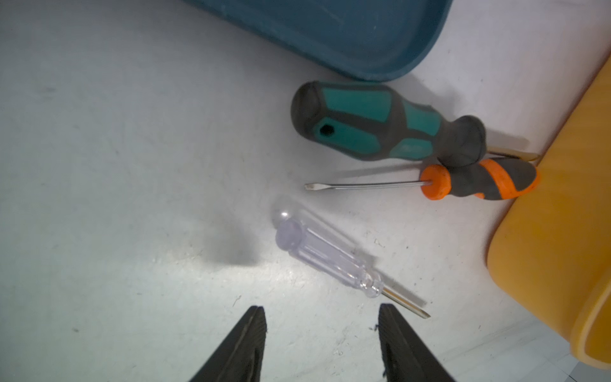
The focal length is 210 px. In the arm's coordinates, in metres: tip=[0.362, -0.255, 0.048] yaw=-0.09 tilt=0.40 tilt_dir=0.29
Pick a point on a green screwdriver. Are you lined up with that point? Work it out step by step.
Green screwdriver: at (357, 117)
Where the gripper would land: (296, 269)
Gap right in the picture ≈ 0.017 m
Gap up in the picture ≈ 0.078 m
Picture right, in the arm's axes = (cos(yaw), sin(yaw)) = (cos(-0.09), sin(-0.09)) = (0.996, -0.090)
Picture up, in the arm's axes = (-sin(yaw), cos(yaw)) = (0.090, 0.996)
Move = gap right × picture right + gap up × picture up = 0.017 × (0.996, -0.090) + 0.078 × (0.090, 0.996) = (0.024, 0.076) m
New position = tip + move = (0.362, -0.255) + (0.024, 0.076) = (0.386, -0.179) m
Length of the move = √(0.024² + 0.076²) = 0.080 m
Lined up (within 0.02 m)? 0.080 ≥ 0.02, so no
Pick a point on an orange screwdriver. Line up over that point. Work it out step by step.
Orange screwdriver: at (497, 178)
Where the gripper would land: (296, 269)
Gap right in the picture ≈ 0.113 m
Gap up in the picture ≈ 0.046 m
Picture right, in the arm's axes = (cos(yaw), sin(yaw)) = (cos(-0.09), sin(-0.09)) = (0.996, -0.090)
Picture up, in the arm's axes = (-sin(yaw), cos(yaw)) = (0.090, 0.996)
Move = gap right × picture right + gap up × picture up = 0.113 × (0.996, -0.090) + 0.046 × (0.090, 0.996) = (0.117, 0.036) m
New position = tip + move = (0.362, -0.255) + (0.117, 0.036) = (0.479, -0.219) m
Length of the move = √(0.117² + 0.036²) = 0.122 m
Lined up already (within 0.02 m)? 0.122 ≥ 0.02, so no
